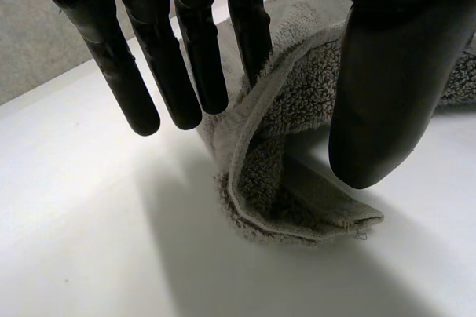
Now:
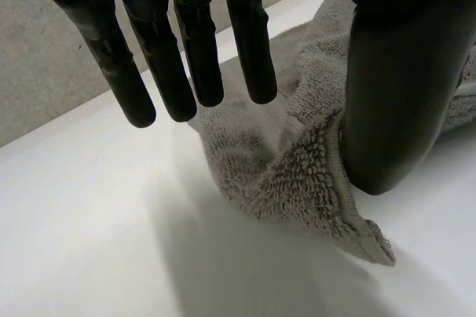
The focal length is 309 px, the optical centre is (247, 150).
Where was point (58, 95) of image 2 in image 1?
[39, 62]
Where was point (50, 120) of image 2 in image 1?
[31, 89]
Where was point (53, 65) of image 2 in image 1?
[32, 30]
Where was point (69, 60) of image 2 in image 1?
[49, 24]
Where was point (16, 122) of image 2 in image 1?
out of view
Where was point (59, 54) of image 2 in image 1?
[38, 18]
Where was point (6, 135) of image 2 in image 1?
out of view
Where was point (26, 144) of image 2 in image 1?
[6, 112]
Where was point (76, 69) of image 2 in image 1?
[57, 35]
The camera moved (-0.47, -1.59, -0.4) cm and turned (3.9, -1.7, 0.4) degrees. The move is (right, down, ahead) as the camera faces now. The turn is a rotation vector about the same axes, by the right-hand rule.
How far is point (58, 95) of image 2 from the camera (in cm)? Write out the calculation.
In image 1: (39, 62)
Lens distortion: small
Without the rotation = (39, 62) rotated by (-3.9, 1.7, -0.4) degrees = (55, 87)
Disparity in y = 87 − 95 = -8 px, too small to triangulate
Estimated depth ≈ 63.2 cm
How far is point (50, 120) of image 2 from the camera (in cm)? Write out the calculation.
In image 1: (31, 89)
Lens distortion: small
Without the rotation = (31, 89) rotated by (-3.9, 1.7, -0.4) degrees = (46, 113)
Disparity in y = 113 − 120 = -7 px, too small to triangulate
Estimated depth ≈ 63.9 cm
